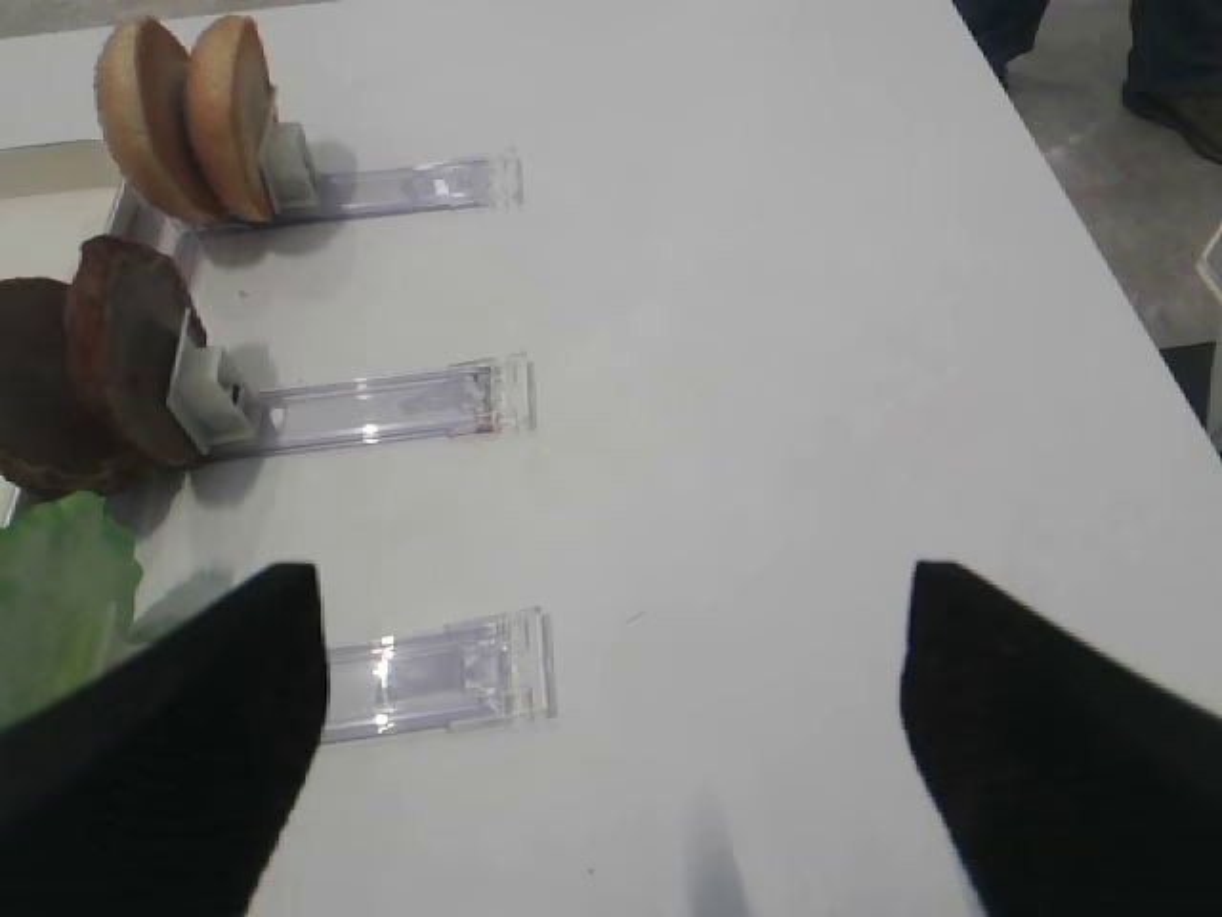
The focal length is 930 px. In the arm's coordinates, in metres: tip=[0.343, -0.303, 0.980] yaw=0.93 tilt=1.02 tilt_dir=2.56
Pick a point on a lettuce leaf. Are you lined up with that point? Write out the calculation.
Lettuce leaf: at (58, 591)
Going straight down, the gripper lands at: (665, 912)
Gap right in the picture ~ -0.175 m
Gap up in the picture ~ 0.074 m
Picture right, in the arm's axes = (cos(yaw), sin(yaw)) = (cos(0.93), sin(0.93)) = (0.598, 0.802)
Picture up, in the arm's axes = (-sin(yaw), cos(yaw)) = (-0.802, 0.598)
Move = gap right * picture right + gap up * picture up = -0.175 * (0.598, 0.802) + 0.074 * (-0.802, 0.598) = (-0.164, -0.096) m
New position = tip + move = (0.343, -0.303) + (-0.164, -0.096) = (0.179, -0.399) m
Length of the move = sqrt((-0.164)**2 + (-0.096)**2) = 0.190 m
Lined up (within 0.02 m)? 0.190 >= 0.02, so no
